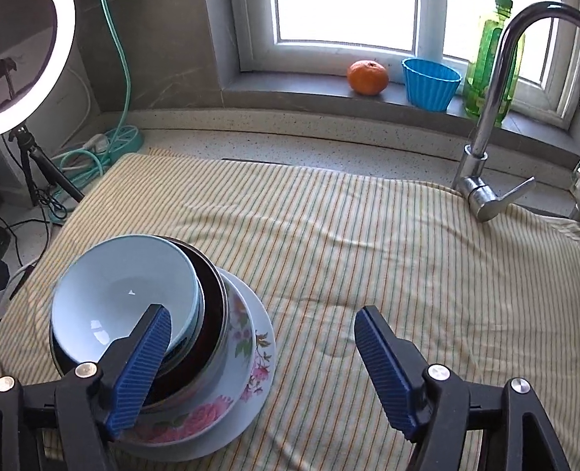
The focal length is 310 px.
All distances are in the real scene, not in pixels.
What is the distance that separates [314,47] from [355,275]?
479mm

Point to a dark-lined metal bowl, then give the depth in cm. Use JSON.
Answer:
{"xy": [213, 305], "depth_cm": 20.1}

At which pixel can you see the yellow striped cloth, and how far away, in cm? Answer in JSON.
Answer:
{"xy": [360, 241], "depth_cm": 35.3}

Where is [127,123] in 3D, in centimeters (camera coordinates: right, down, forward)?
(-38.3, -26.9, 62.7)

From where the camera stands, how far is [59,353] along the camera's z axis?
0.161 meters

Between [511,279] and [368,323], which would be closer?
[368,323]

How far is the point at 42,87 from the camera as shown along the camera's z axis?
317 mm

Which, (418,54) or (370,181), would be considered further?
(418,54)

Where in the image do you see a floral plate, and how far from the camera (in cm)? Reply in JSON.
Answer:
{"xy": [245, 375], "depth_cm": 21.6}

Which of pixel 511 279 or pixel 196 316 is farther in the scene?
pixel 511 279

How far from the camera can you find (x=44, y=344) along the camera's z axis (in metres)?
0.263

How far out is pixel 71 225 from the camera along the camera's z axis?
383 mm

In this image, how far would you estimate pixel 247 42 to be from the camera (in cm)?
55.6

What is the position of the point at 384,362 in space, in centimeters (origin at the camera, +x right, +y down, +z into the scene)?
(2.9, 3.8, 8.5)

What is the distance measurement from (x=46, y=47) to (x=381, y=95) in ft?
1.938

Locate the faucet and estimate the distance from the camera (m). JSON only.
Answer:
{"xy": [500, 80], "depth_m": 0.268}

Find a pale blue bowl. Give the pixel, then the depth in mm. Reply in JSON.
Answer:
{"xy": [121, 285], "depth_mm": 203}

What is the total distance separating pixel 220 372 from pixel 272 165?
322mm

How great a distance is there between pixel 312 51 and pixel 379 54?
5.43 inches

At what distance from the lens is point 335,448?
0.212m

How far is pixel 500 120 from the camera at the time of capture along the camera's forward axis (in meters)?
0.449

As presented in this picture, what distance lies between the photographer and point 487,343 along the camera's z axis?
262 mm
